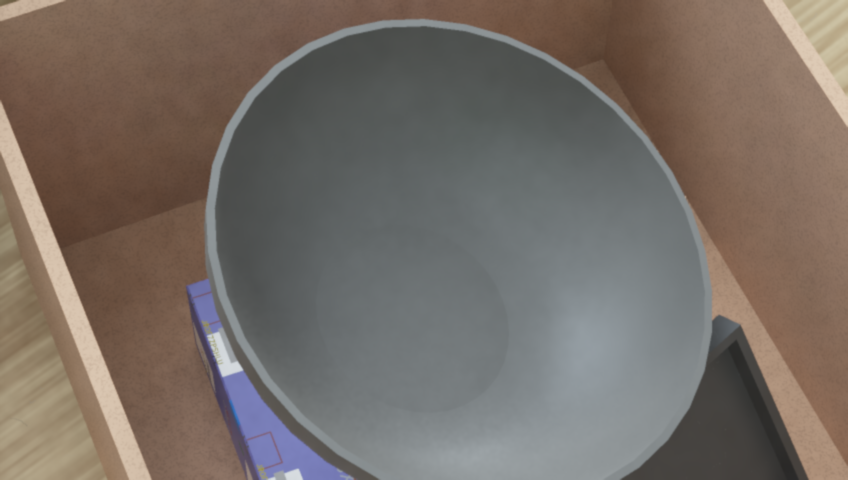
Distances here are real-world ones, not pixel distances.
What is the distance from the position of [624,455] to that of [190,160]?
0.932ft

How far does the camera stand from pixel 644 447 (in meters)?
0.683

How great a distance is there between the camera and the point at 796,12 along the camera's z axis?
0.982m

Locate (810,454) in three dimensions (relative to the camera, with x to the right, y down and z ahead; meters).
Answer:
(0.166, 0.092, 0.851)

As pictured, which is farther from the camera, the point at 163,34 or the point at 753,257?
the point at 753,257

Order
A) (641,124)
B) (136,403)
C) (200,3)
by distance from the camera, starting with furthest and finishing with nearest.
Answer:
(641,124) > (136,403) > (200,3)

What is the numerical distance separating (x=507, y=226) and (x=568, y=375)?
0.065 metres

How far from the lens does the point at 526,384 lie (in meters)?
0.739

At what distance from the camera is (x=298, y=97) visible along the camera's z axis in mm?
719

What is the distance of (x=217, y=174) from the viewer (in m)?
0.668

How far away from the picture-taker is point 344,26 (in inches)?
33.53

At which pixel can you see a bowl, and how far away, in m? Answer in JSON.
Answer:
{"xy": [455, 260], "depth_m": 0.755}

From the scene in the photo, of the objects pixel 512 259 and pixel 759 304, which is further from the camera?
pixel 759 304

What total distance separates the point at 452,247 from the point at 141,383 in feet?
0.597

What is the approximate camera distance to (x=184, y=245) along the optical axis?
35.48 inches

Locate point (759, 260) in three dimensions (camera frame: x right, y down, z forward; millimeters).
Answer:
(146, 9, 862)

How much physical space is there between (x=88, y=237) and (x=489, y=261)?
22.8 cm

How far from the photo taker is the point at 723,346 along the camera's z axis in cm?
73.0
